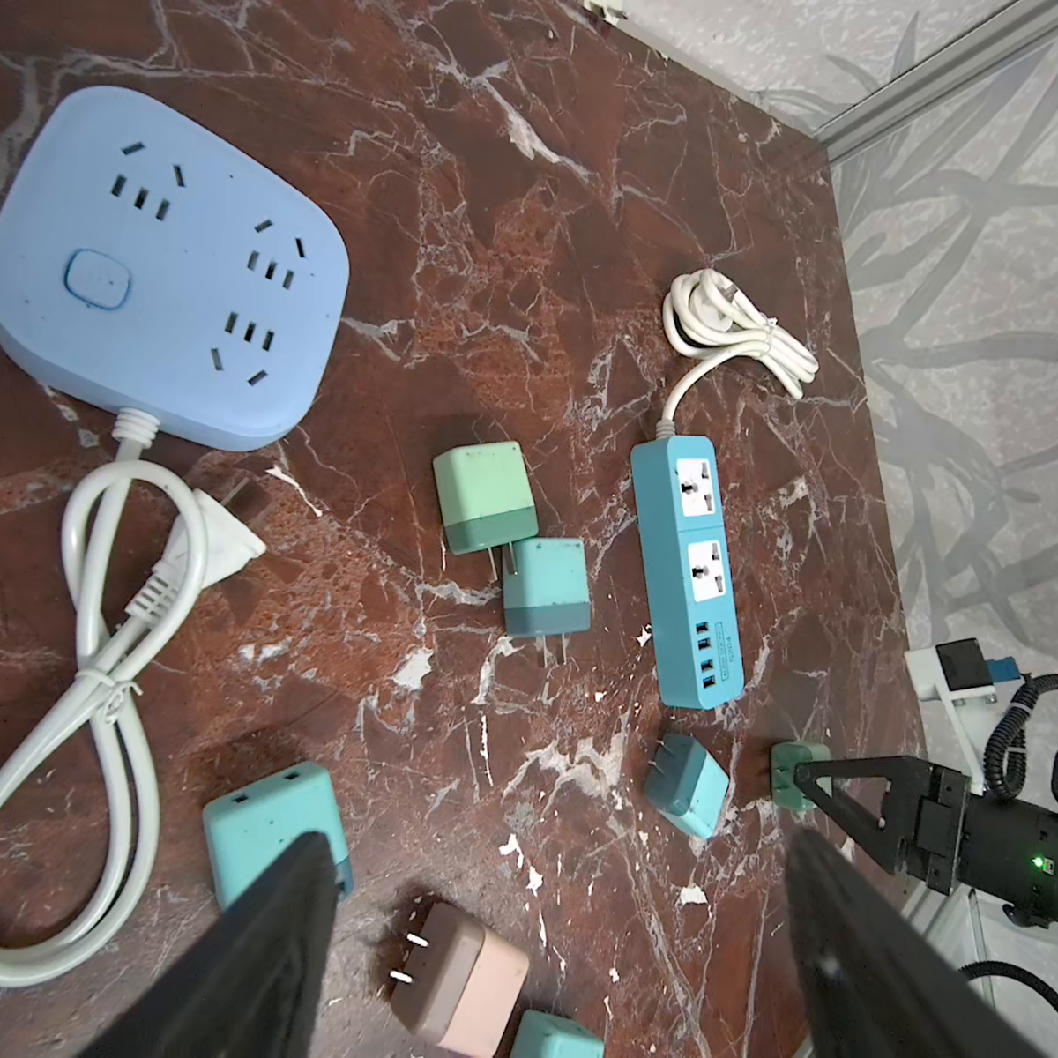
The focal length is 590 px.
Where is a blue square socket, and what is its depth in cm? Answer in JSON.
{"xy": [684, 780], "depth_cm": 34.8}
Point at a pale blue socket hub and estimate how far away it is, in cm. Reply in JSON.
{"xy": [256, 821], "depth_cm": 20.5}
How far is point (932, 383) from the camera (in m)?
0.645
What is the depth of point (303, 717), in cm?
24.3
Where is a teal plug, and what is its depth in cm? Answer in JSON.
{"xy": [485, 494], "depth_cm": 27.9}
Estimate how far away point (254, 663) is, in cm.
23.3
